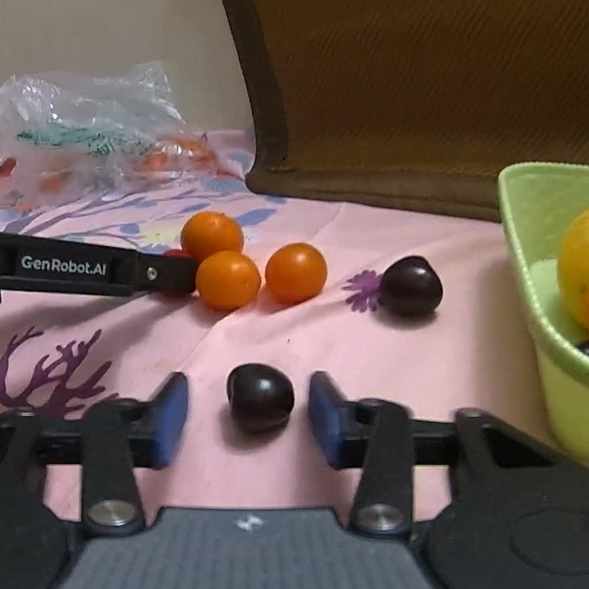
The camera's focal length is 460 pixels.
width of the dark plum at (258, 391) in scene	2.3 centimetres.
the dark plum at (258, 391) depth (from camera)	15.3 centimetres.
